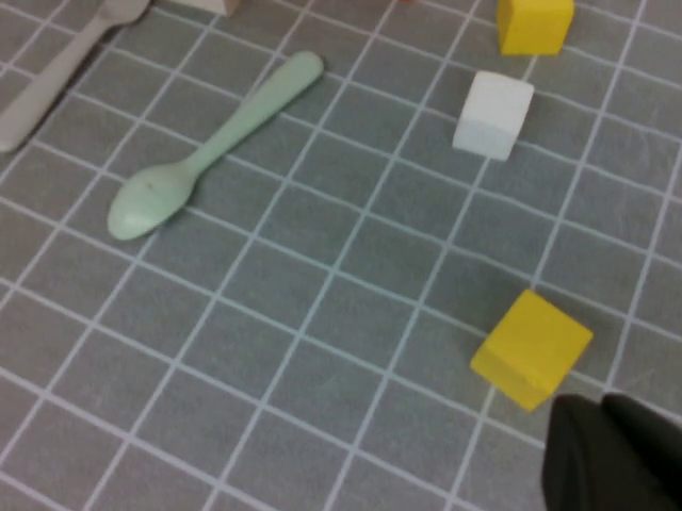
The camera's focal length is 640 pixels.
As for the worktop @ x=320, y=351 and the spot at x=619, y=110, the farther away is the spot at x=619, y=110.
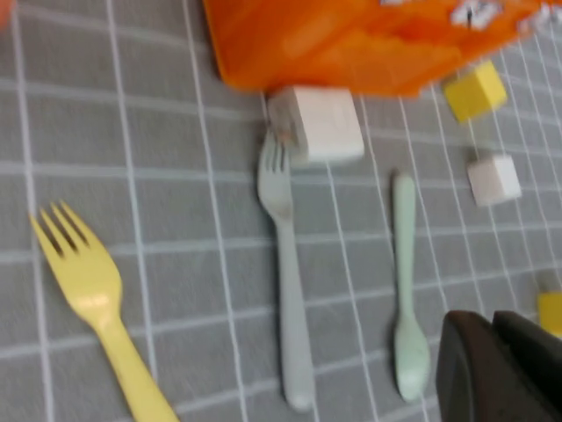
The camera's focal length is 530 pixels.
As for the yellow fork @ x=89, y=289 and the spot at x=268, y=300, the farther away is the spot at x=268, y=300.
